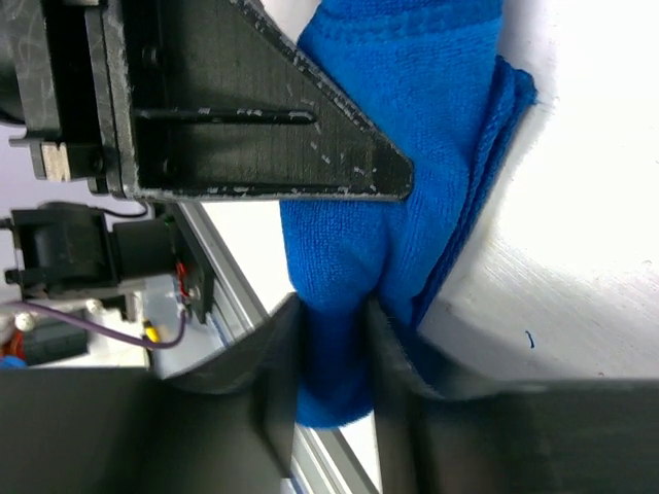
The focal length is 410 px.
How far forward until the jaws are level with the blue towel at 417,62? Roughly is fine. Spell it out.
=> two centimetres
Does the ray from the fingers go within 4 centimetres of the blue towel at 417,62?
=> nope
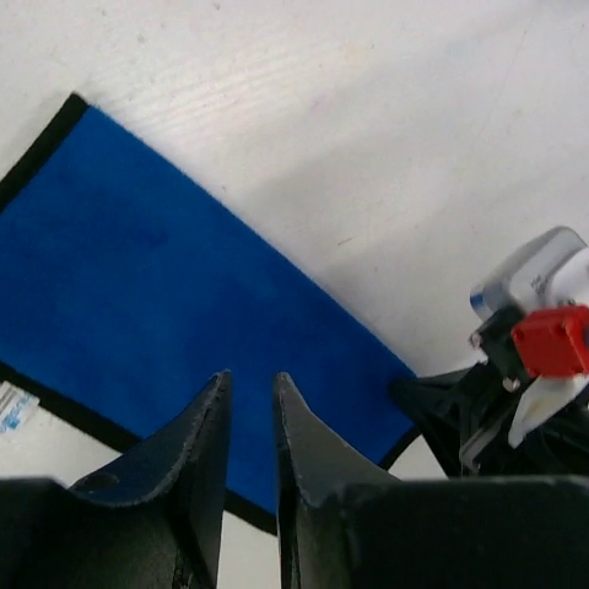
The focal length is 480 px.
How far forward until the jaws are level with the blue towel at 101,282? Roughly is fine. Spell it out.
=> ten centimetres
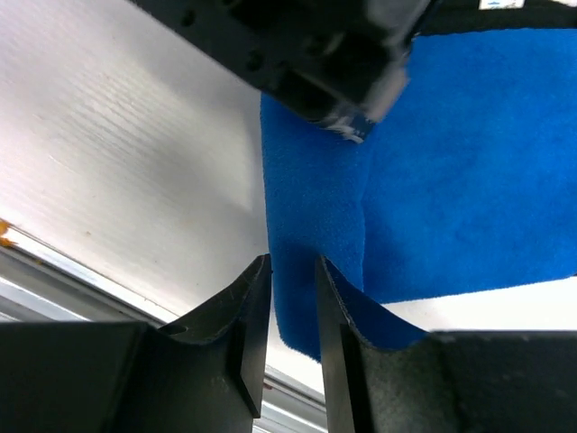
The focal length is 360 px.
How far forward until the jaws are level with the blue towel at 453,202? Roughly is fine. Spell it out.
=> four centimetres
